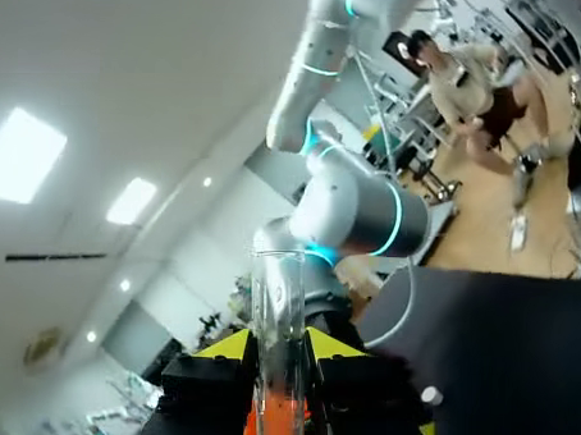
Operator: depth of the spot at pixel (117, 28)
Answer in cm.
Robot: approx. 114.5 centimeters
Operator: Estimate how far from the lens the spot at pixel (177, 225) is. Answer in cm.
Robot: approx. 457.6 centimeters
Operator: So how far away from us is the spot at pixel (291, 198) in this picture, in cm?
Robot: approx. 543.3 centimeters
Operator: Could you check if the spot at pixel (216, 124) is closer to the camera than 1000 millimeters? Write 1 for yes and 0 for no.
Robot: 0
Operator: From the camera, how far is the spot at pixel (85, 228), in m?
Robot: approx. 2.252 meters
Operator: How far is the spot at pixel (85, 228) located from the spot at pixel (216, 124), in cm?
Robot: approx. 219.6 centimeters
